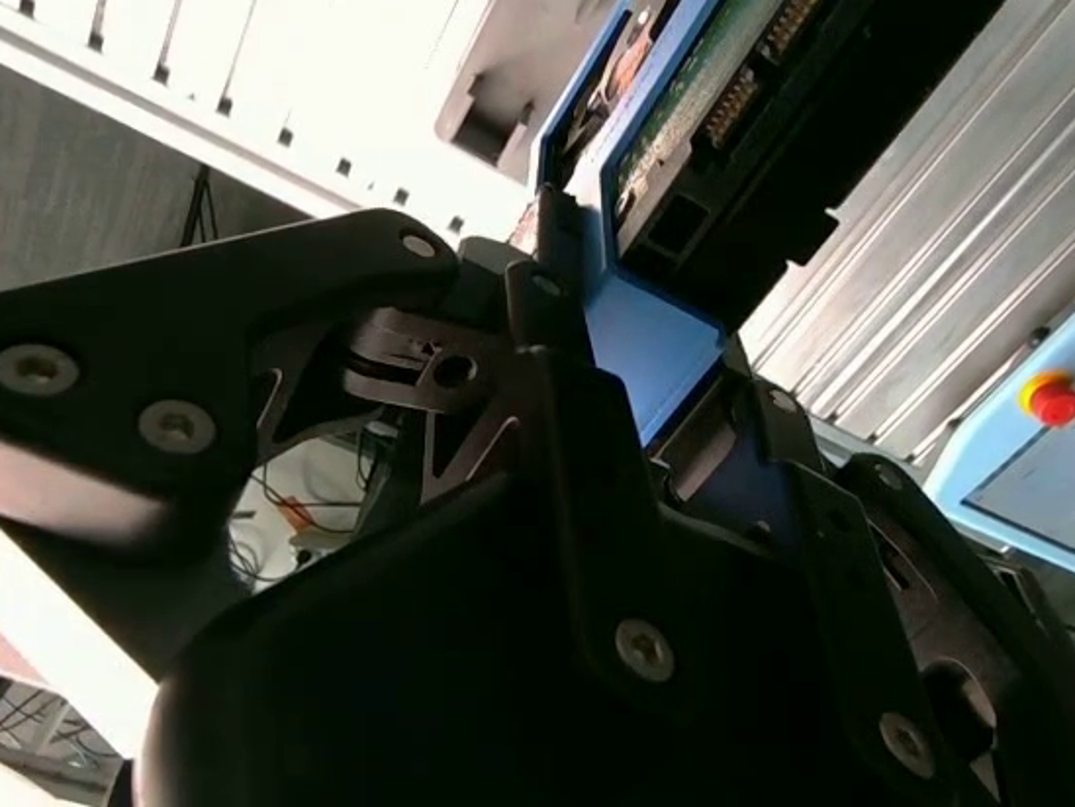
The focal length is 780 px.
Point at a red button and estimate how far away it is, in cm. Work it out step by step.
Location: (1054, 400)
Edge pixels: (1038, 386), (1072, 420)
Size in the image = sqrt((1072 - 1038)^2 + (420 - 386)^2) = 48 px
True size: about 3.0 cm
Distance from the camera = focal length * true size / size in the image = 780 * 3.0 / 48 = 48.8 cm
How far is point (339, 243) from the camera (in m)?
0.101
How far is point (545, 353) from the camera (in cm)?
9.5
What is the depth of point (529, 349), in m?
0.097
